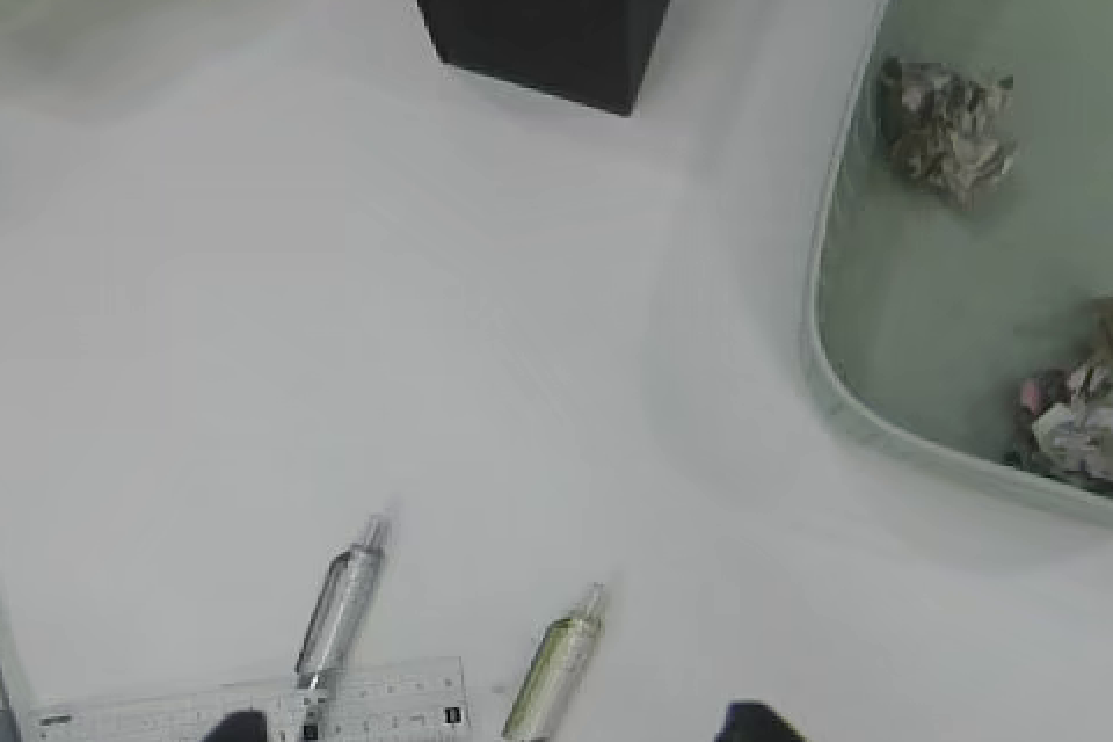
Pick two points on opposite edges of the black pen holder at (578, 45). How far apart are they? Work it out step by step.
Real span ≈ 7.5 cm
Edges: (437, 52), (650, 52)
Span in the image = 650 - 437 = 213 px
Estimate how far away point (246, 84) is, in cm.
41.4
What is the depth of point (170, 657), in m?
0.399
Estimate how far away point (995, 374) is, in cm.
36.8
